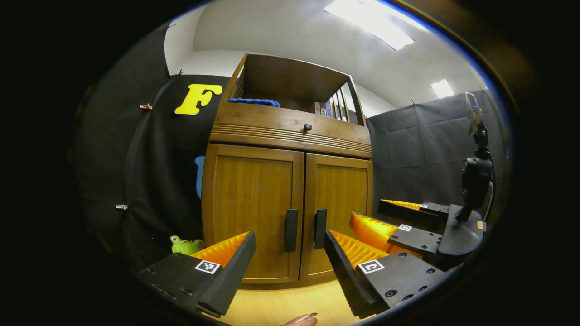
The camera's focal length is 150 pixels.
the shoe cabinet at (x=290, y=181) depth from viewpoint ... 40.8cm.
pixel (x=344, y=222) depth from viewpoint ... 43.3cm.
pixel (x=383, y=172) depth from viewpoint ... 111.7cm.
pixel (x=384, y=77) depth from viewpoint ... 151.9cm.
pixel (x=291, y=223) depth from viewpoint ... 35.2cm.
